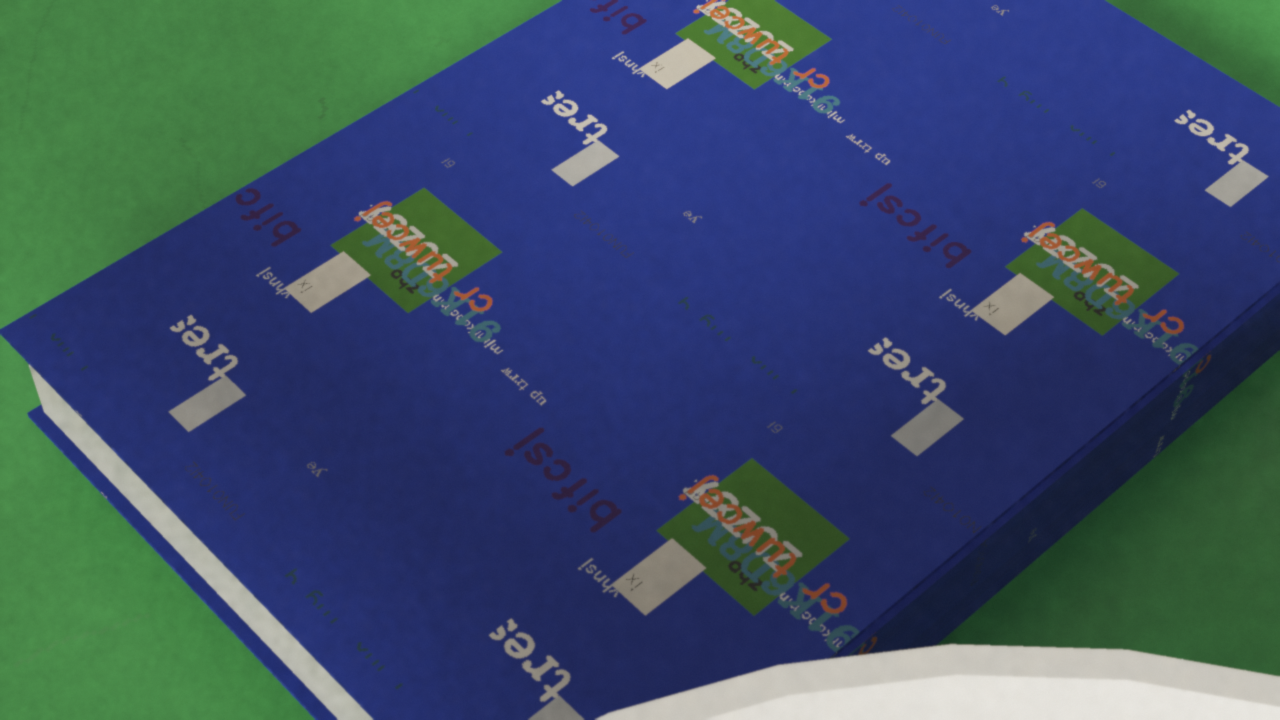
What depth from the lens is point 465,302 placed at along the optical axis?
0.30m

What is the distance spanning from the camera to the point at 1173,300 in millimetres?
304

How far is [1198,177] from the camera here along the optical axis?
0.32 m

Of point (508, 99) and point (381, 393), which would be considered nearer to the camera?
point (381, 393)

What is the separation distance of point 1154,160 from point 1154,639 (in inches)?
3.05

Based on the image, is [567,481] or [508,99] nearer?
[567,481]

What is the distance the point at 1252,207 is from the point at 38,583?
18.7 cm

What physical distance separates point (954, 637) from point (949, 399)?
0.108 feet

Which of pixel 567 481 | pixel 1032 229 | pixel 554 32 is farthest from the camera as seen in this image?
pixel 554 32

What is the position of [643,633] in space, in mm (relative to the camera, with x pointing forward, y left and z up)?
(266, 0, -35)

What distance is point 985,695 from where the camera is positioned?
0.18m

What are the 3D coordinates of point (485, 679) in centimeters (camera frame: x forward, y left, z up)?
(26.2, 1.9, -4.0)

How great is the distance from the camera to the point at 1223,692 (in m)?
0.17

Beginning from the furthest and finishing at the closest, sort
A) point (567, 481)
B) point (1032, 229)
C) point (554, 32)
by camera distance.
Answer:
point (554, 32)
point (1032, 229)
point (567, 481)

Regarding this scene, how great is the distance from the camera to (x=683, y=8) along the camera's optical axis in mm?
345

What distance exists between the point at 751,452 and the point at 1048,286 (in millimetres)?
54

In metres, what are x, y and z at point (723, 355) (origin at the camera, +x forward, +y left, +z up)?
(0.297, -0.012, 0.001)

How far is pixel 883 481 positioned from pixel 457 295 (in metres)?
0.07

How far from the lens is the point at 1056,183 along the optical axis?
0.32m

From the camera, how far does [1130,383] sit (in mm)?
294

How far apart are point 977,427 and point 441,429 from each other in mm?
74

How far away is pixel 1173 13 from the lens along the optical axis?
37.6 centimetres
